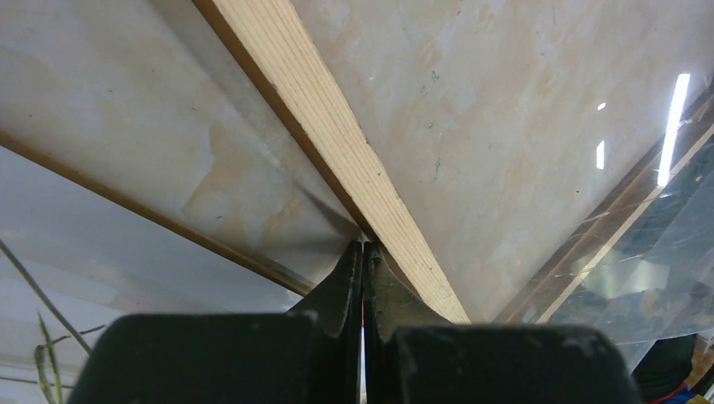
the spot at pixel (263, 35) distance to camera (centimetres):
8.2
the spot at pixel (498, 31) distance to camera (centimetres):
14.7
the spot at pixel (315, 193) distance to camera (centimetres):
12.4
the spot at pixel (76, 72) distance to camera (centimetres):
7.8
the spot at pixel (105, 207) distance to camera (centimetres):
9.0
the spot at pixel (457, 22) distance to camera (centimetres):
13.4
